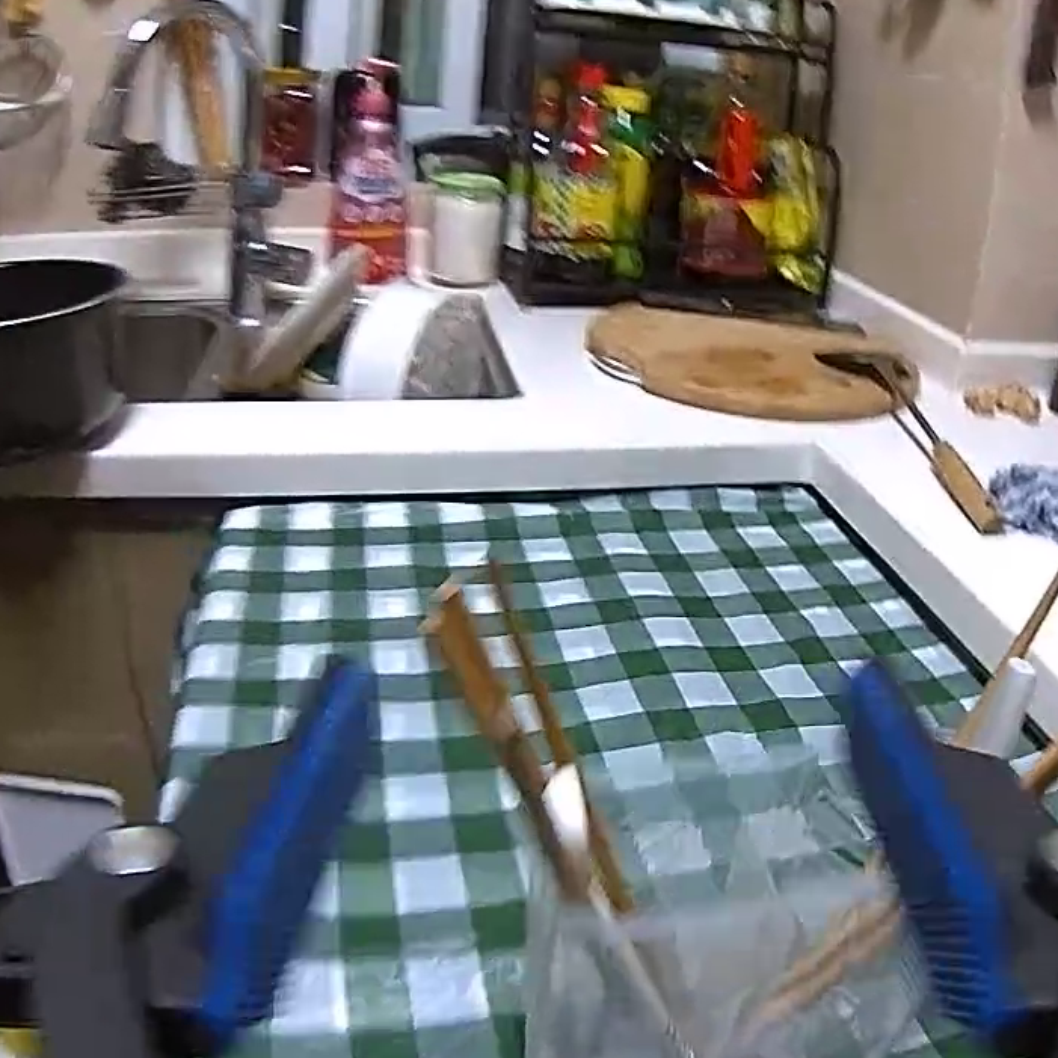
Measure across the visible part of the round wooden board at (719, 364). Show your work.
Actual size ~ 28.8 cm
Endpoints: (588, 348), (876, 384)
Size in the image = sqrt((876 - 588)**2 + (384 - 348)**2) = 290 px
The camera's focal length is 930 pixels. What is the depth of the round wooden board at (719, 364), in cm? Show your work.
Distance = focal length * actual size / size in the image = 930 * 28.8 / 290 = 92.4 cm
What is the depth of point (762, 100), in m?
1.20
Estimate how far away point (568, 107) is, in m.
1.07
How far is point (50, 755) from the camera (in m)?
0.72
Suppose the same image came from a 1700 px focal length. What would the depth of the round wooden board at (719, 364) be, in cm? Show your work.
Distance = focal length * actual size / size in the image = 1700 * 28.8 / 290 = 168.8 cm
